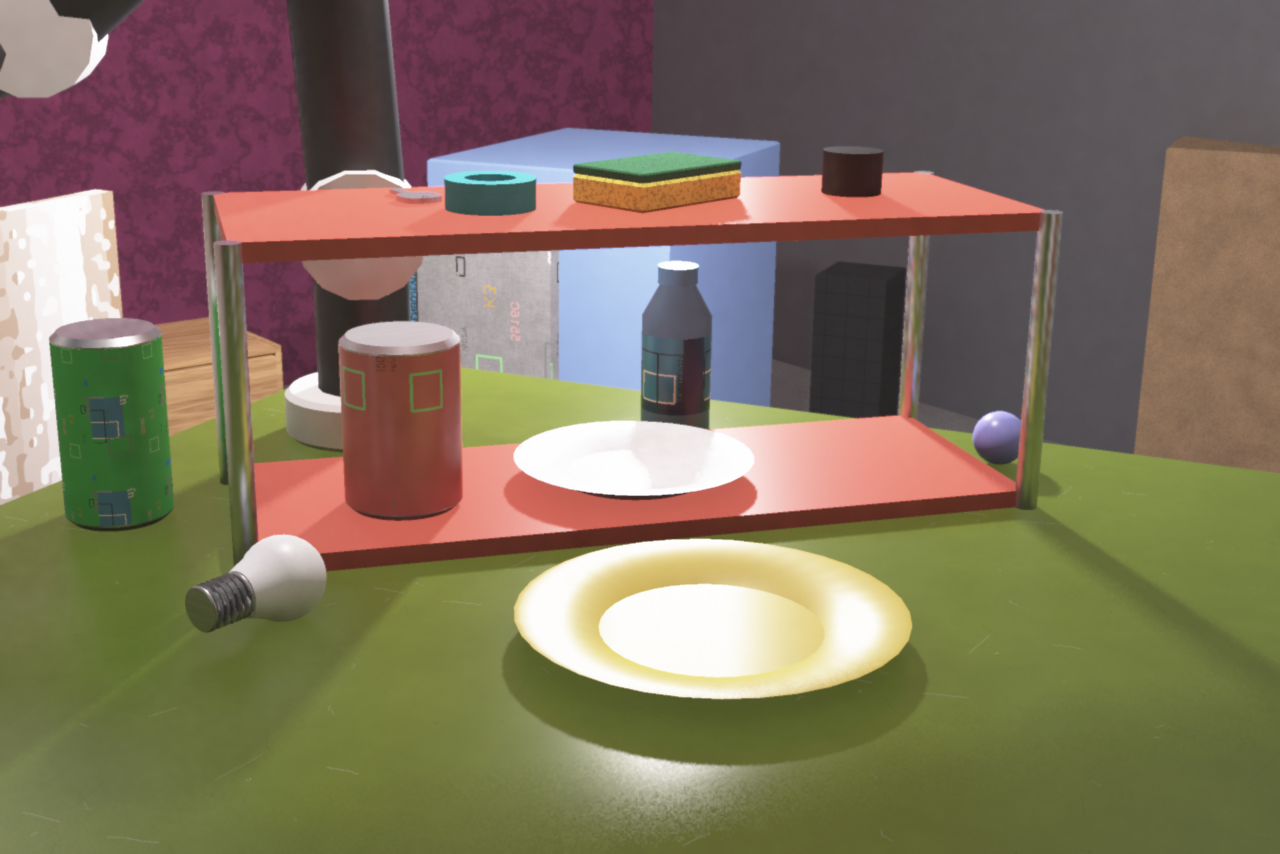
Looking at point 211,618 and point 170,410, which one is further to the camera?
point 170,410

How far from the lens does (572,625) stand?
855 mm

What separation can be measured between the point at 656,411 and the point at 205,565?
0.386 m

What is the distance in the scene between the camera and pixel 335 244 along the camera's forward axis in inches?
35.25

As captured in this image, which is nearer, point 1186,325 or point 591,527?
point 591,527

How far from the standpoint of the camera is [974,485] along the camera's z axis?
1.077m

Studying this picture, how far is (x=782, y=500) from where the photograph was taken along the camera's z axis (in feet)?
3.422

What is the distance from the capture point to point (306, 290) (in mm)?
4764

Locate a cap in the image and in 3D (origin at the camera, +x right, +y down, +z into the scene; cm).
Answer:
(852, 171), at (13.8, -16.6, 105.7)

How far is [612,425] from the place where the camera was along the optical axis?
45.25 inches

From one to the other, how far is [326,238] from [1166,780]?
1.684 feet

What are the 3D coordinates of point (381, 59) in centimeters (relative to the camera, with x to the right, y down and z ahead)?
(-17.8, -25.3, 112.0)

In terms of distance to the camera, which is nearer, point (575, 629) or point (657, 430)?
point (575, 629)

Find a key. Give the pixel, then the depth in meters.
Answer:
[416, 196], 1.018 meters

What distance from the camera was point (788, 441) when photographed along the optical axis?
3.824 feet

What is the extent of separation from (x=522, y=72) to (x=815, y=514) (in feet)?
13.850

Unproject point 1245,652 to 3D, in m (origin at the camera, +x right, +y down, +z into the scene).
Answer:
(0.319, 0.119, 0.857)

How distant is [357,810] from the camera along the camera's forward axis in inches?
27.17

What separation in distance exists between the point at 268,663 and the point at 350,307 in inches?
15.20
